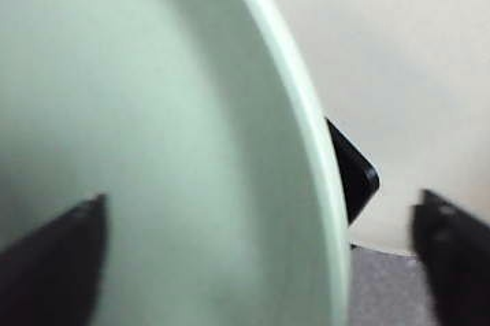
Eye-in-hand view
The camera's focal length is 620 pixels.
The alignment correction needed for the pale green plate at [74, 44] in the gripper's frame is 6 centimetres left and 2 centimetres up.
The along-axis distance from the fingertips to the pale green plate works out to 6 centimetres.
